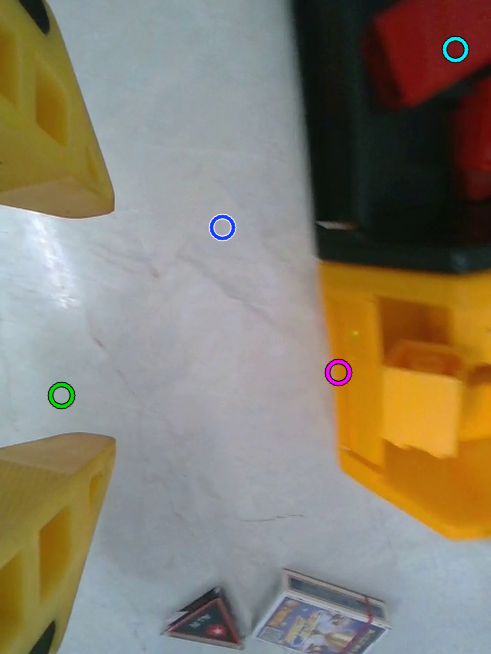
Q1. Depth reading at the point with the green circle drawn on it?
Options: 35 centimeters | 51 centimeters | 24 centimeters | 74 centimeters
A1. 24 centimeters

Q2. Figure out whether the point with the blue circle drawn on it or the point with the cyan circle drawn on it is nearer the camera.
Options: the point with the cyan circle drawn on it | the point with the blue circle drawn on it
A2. the point with the cyan circle drawn on it

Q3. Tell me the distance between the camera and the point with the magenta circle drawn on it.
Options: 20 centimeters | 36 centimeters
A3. 20 centimeters

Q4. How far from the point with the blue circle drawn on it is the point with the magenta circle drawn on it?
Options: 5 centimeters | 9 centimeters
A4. 9 centimeters

